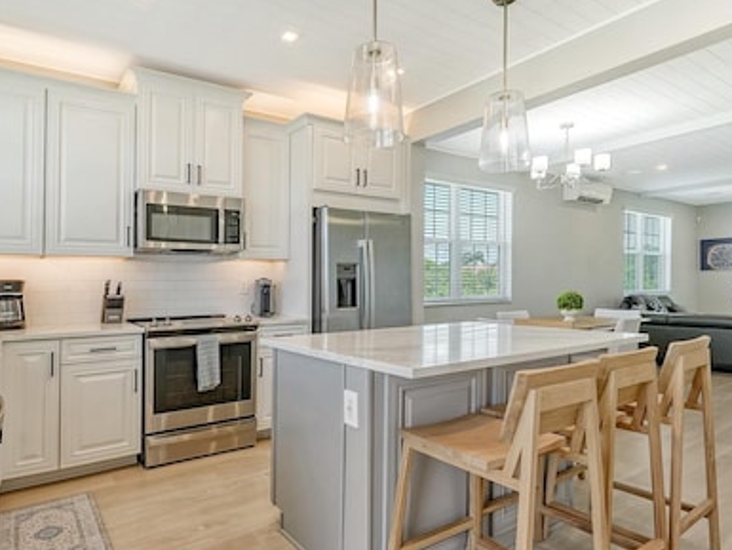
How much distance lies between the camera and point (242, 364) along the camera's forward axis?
11.4ft

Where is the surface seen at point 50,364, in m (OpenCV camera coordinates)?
(-1.85, 0.52, 2.77)

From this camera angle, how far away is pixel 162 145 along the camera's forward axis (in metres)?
3.45

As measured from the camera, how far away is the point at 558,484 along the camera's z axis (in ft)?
7.99

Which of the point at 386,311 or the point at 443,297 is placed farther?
the point at 443,297

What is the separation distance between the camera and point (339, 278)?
394cm

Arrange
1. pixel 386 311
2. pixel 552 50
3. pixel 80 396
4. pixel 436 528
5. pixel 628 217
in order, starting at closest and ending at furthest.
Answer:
pixel 436 528 < pixel 80 396 < pixel 552 50 < pixel 386 311 < pixel 628 217

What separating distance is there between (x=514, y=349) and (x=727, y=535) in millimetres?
1509

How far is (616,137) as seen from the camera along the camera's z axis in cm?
570

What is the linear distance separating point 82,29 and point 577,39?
307 cm

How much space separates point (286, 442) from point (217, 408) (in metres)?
1.26

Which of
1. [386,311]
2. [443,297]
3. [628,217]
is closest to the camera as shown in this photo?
[386,311]

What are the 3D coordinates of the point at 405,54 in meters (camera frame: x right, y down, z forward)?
(0.26, -1.51, 3.52)

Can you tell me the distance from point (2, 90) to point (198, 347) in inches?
77.3

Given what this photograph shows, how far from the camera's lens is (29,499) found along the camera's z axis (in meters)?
2.57

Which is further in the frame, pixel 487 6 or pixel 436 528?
pixel 487 6

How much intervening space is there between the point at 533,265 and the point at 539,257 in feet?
0.58

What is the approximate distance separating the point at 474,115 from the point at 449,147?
5.93 feet

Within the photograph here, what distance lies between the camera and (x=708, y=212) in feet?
34.3

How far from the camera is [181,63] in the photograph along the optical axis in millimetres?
3528

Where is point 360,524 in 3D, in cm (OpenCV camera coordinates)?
(-3, 92, 181)

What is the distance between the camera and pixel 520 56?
3550 mm

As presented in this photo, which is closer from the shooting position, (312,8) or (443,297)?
(312,8)
